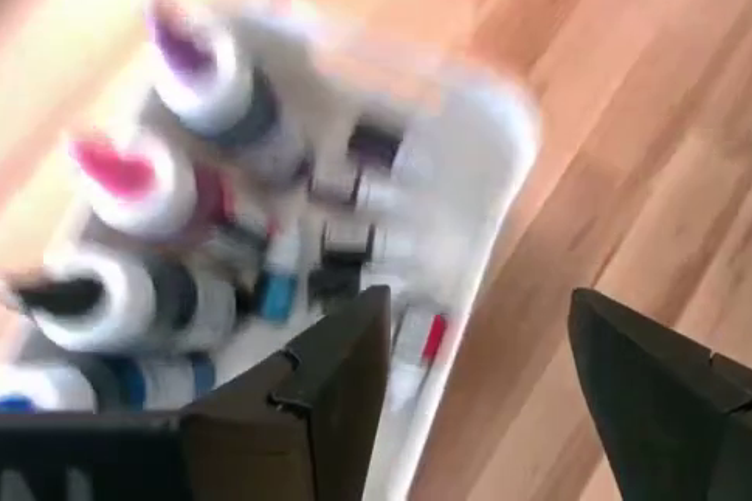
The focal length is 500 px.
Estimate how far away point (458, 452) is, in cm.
23.1
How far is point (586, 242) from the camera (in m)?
0.250
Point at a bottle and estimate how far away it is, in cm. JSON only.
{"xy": [214, 89], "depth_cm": 15.5}
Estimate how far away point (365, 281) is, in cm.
23.3
